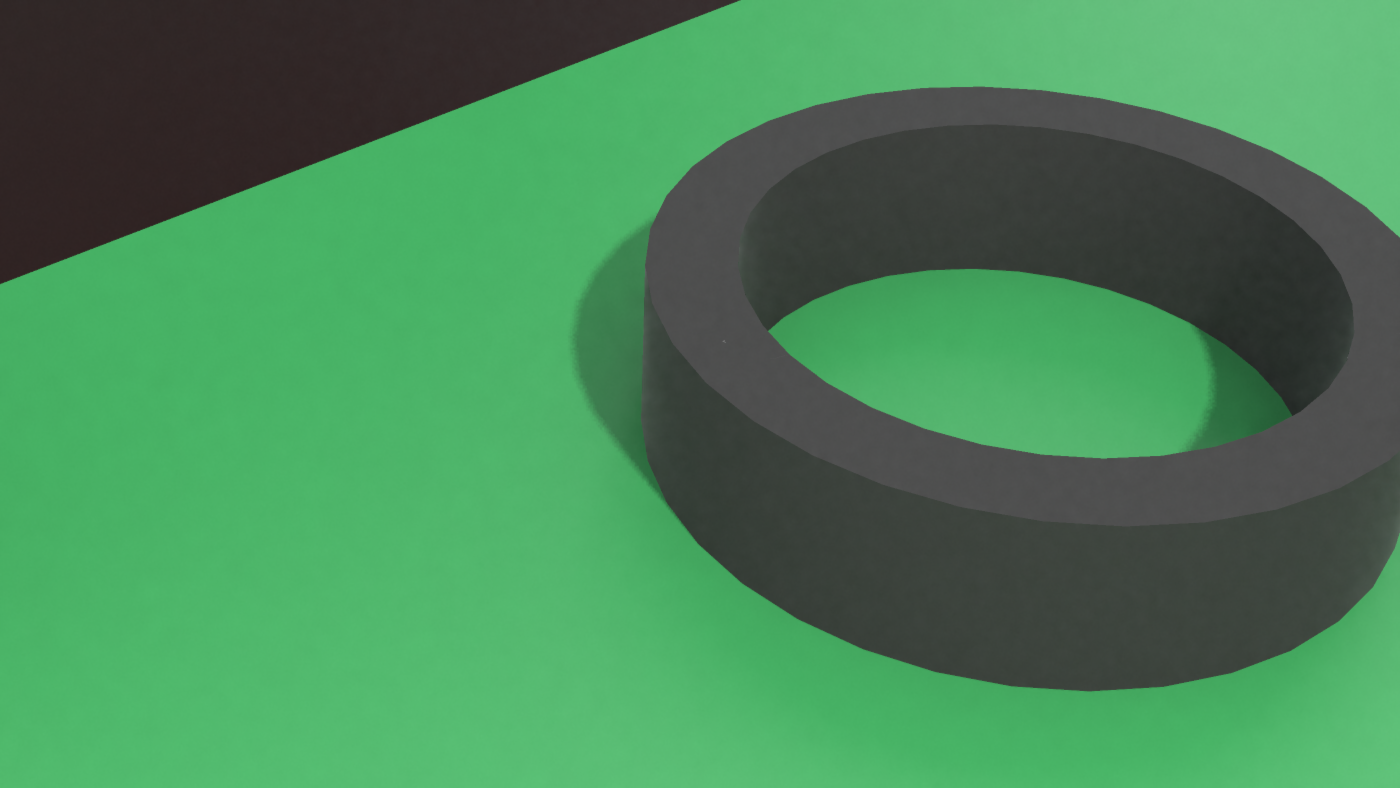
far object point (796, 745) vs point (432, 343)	point (432, 343)
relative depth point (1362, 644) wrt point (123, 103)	-42cm
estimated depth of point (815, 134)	27cm
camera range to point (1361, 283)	24cm
